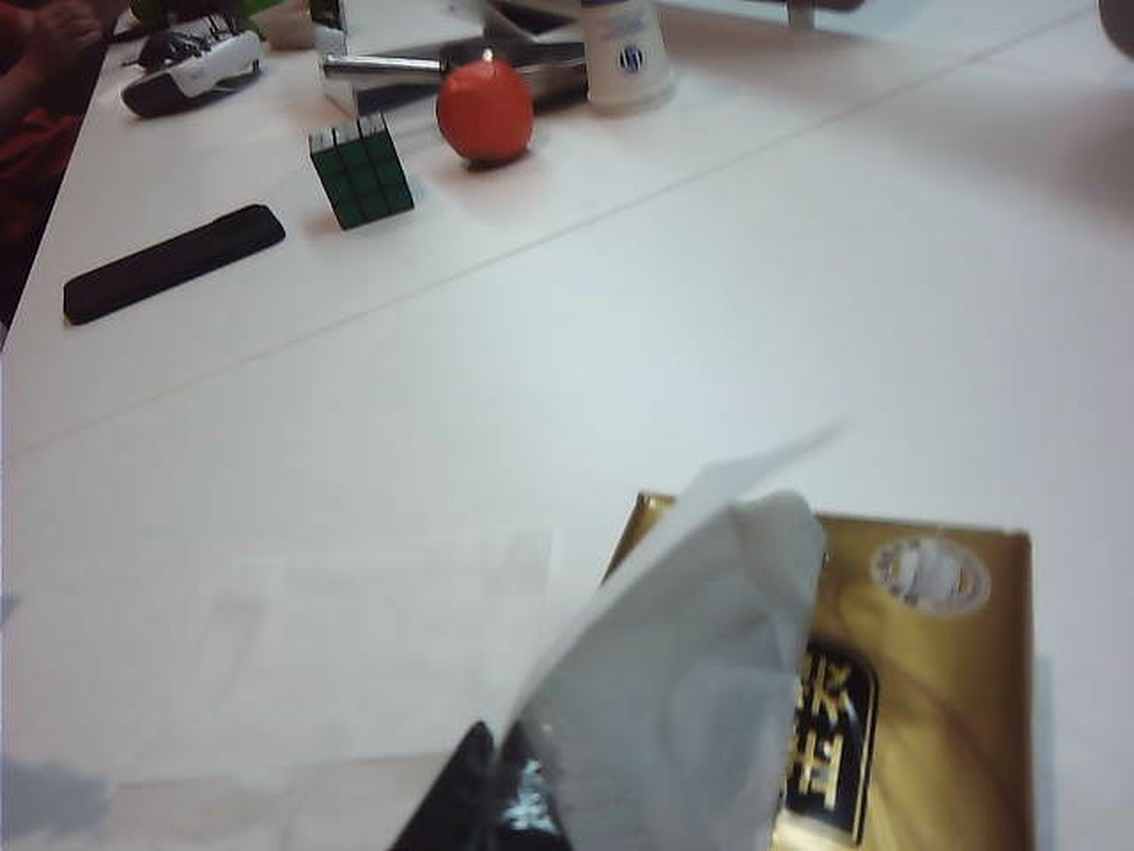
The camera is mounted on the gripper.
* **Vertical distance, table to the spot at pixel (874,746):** 2.5 inches
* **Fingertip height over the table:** 5.0 inches
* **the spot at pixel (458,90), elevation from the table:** 2.4 inches
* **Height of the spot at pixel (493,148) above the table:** 0.6 inches
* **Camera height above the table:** 8.4 inches
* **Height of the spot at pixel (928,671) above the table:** 2.4 inches
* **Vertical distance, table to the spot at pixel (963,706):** 2.4 inches
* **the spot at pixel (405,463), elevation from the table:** 0.0 inches
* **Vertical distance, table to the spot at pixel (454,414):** 0.0 inches
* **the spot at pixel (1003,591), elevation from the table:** 2.3 inches
